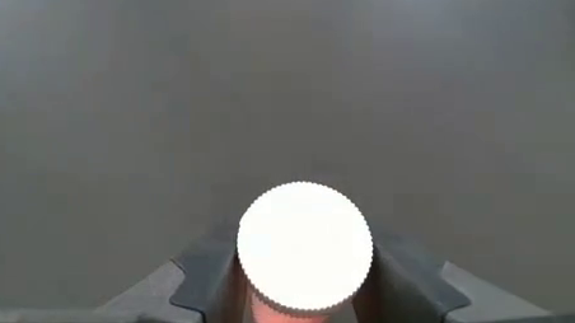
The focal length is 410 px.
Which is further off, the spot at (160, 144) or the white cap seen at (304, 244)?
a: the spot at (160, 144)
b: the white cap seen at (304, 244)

a

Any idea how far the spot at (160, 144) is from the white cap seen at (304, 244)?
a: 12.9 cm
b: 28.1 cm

a

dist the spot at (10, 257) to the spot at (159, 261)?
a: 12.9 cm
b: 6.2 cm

b

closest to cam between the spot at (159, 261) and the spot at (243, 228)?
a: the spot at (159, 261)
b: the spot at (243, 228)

b

